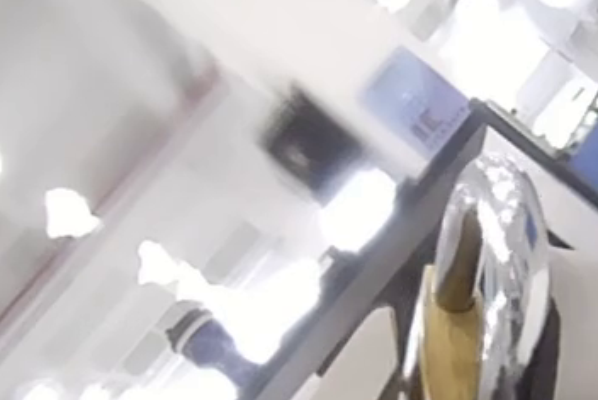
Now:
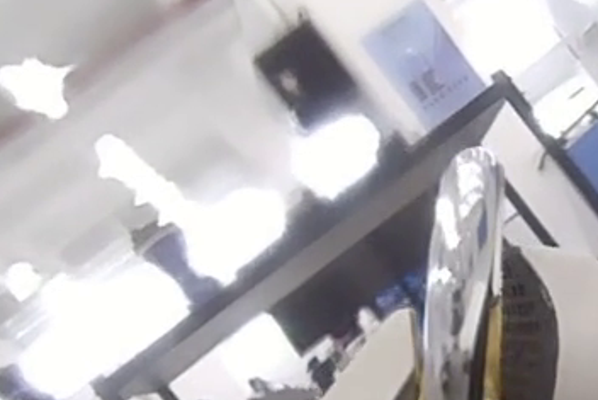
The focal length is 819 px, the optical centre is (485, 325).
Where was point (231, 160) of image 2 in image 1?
[261, 241]
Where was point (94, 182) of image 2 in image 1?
[137, 291]
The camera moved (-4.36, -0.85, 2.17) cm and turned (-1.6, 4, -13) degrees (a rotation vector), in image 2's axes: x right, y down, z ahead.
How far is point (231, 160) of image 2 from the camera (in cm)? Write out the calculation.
Same point in image 1: (261, 241)
Lens distortion: small
With the camera's turn undone = (261, 241) rotated by (1.6, -4, 13) degrees = (226, 160)
Parallax in x = 226 - 231 = -5 px, too small to triangulate
Depth: about 627.3 cm
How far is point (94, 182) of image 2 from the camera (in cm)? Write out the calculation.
Same point in image 1: (137, 291)
Lens distortion: small
With the camera's turn undone = (137, 291) rotated by (1.6, -4, 13) degrees = (87, 180)
Parallax in x = 87 - 94 = -7 px, too small to triangulate
Depth: about 608.2 cm
